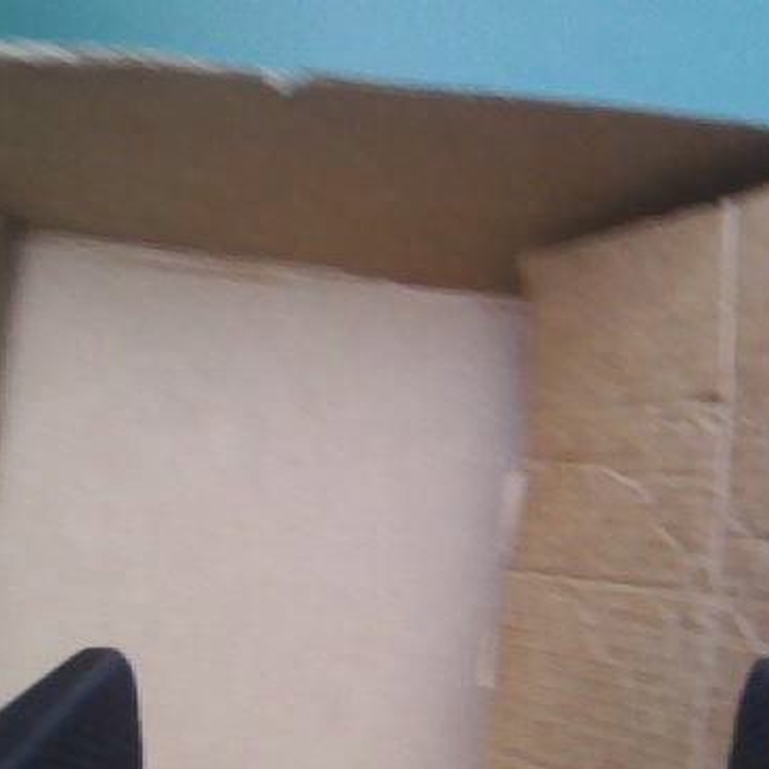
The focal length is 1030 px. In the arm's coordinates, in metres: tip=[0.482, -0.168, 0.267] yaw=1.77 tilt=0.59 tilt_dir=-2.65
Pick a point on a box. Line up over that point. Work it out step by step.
Box: at (420, 418)
Where the gripper would land: (543, 689)
Offset right in the image ≈ -0.039 m
Offset up in the image ≈ 0.084 m
Image right, in the arm's axes = (cos(yaw), sin(yaw)) = (cos(1.77), sin(1.77)) = (-0.198, 0.980)
Image up, in the arm's axes = (-sin(yaw), cos(yaw)) = (-0.980, -0.198)
Move = offset right * image right + offset up * image up = -0.039 * (-0.198, 0.980) + 0.084 * (-0.980, -0.198) = (-0.075, -0.055) m
New position = tip + move = (0.482, -0.168) + (-0.075, -0.055) = (0.407, -0.223) m
Distance to move = sqrt((-0.075)^2 + (-0.055)^2) = 0.093 m
Lined up to begin with (within 0.02 m)? 0.093 >= 0.02, so no
